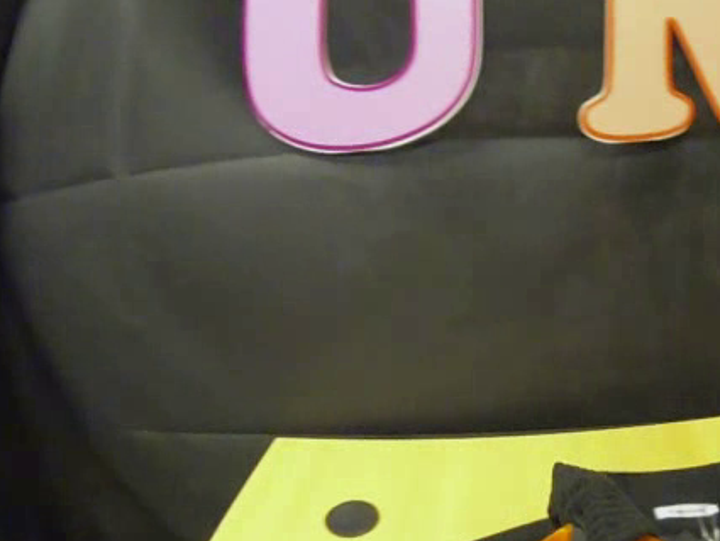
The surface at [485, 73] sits 48 centimeters from the camera.
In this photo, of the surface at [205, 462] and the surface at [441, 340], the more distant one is the surface at [205, 462].
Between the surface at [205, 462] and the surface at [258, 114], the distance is 48 centimeters.
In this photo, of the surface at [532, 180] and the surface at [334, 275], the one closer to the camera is the surface at [532, 180].
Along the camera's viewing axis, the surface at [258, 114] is 57 centimeters out.
